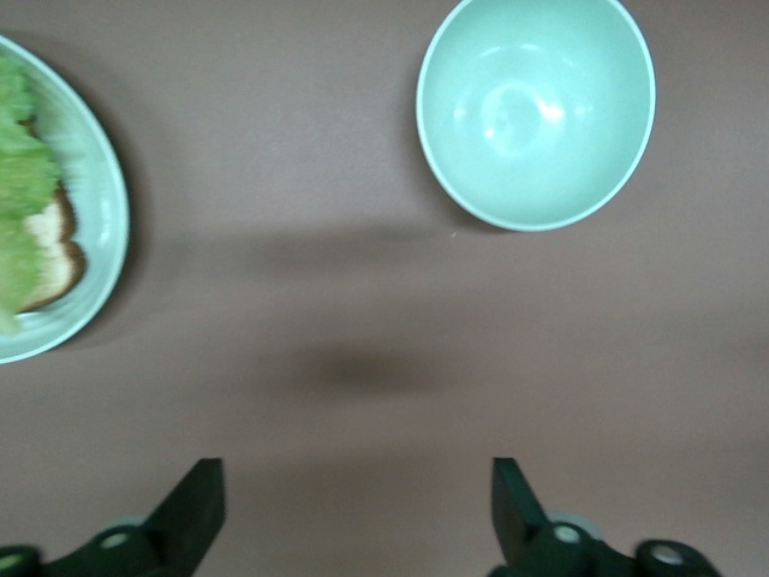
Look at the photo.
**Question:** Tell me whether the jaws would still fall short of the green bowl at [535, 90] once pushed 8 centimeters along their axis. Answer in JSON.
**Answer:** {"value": true}

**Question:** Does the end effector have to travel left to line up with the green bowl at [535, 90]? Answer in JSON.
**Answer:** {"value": false}

